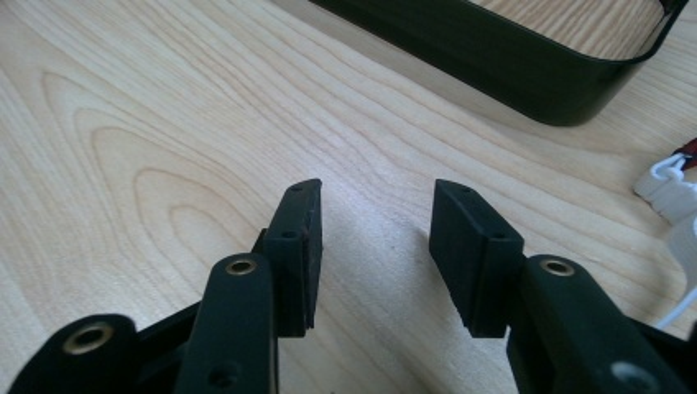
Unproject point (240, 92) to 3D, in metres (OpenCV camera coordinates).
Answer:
(-0.043, -0.042, 0.144)

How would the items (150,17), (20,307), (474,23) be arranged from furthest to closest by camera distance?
(150,17)
(474,23)
(20,307)

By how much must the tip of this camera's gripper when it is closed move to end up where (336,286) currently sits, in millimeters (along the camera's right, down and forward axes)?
(-12, 20, -8)

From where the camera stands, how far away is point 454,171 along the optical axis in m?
0.124

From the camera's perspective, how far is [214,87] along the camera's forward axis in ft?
0.478

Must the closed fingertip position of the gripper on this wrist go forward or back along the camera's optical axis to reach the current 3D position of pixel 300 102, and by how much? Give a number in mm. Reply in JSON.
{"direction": "forward", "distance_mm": 29}

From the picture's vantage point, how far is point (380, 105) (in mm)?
140

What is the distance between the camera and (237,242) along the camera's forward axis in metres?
0.112

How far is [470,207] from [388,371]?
0.049 m

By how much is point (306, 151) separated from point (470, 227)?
0.235ft

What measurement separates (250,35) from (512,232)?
5.71 inches

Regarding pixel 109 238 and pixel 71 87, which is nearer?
pixel 109 238

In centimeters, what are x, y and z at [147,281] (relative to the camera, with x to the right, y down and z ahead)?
(-6.0, 2.5, 10.5)

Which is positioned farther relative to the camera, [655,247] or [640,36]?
[640,36]

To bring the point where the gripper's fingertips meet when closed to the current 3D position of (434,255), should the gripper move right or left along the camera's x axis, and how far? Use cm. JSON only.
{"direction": "right", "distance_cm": 1.7}

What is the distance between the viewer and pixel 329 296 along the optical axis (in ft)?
0.338

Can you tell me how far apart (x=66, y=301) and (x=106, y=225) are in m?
0.024

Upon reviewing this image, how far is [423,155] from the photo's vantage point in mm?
128

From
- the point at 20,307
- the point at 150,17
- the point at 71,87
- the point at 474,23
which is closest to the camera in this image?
the point at 20,307

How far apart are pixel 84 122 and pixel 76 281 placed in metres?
0.066

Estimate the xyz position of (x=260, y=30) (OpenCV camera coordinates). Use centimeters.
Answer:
(-4.0, -7.7, 16.5)

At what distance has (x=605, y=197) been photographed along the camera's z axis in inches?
4.68

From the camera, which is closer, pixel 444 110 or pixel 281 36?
pixel 444 110

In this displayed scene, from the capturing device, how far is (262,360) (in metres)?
0.048

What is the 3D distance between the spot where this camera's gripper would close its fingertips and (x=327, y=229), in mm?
16

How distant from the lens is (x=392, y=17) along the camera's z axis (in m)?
0.148

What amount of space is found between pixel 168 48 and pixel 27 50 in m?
0.063
